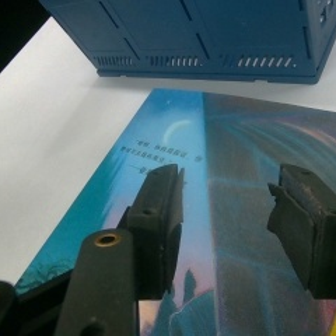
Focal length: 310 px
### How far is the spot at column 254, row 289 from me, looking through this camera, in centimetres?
Around 12.6 cm.

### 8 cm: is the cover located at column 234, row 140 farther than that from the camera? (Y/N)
Y.

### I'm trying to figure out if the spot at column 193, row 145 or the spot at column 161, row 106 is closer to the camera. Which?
The spot at column 193, row 145.

